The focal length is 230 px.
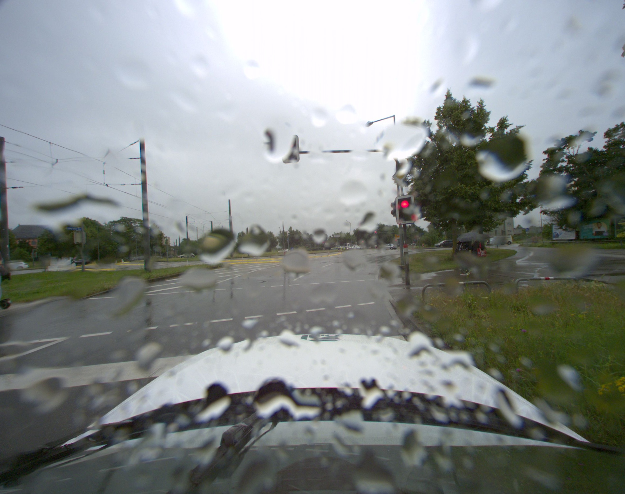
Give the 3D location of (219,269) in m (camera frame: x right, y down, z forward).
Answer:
(-6.90, 1.64, 16.57)

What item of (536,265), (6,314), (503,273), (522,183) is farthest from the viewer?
(522,183)

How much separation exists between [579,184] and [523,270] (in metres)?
40.2

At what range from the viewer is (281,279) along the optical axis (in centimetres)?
2073

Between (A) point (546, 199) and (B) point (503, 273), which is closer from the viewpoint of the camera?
(B) point (503, 273)

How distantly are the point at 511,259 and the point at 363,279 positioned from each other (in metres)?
12.3

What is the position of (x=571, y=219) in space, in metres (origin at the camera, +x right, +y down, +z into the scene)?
(35.83, -3.57, 32.94)

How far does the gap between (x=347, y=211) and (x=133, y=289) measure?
38.8 metres

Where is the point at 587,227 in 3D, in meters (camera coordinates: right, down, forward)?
(38.69, -2.50, 33.47)

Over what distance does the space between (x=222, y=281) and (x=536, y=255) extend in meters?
22.5

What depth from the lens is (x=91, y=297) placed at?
25.1ft

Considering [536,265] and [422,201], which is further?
[422,201]

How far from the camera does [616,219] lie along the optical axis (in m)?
29.9

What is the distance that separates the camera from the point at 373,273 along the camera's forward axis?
12.4 meters

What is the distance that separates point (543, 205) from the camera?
115ft

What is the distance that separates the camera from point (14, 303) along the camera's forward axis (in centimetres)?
620

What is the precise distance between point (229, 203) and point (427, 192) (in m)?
28.4

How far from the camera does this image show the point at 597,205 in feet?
102

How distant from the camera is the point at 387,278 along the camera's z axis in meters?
10.7

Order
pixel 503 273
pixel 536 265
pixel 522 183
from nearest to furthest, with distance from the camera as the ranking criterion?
1. pixel 503 273
2. pixel 536 265
3. pixel 522 183

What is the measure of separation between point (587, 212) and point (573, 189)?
3699 millimetres

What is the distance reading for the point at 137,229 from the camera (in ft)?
237

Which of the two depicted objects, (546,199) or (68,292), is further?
(546,199)
